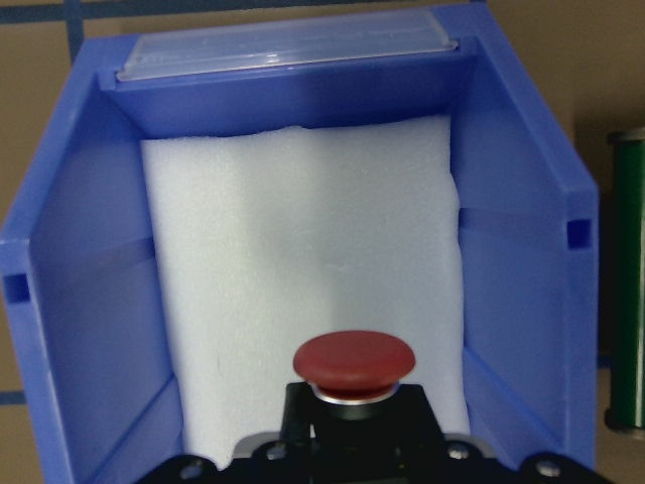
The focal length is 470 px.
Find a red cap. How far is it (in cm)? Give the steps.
Pixel: (353, 363)
Endpoints: (293, 365), (414, 365)
Size in pixels = 414 - 293 = 121 px
Physical size: about 3.9 cm
Depth = focal length * physical size / size in pixels = 470 * 3.9 / 121 = 15.1 cm
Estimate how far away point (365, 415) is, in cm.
13.3
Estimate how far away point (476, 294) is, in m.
0.241
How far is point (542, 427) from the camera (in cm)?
19.3
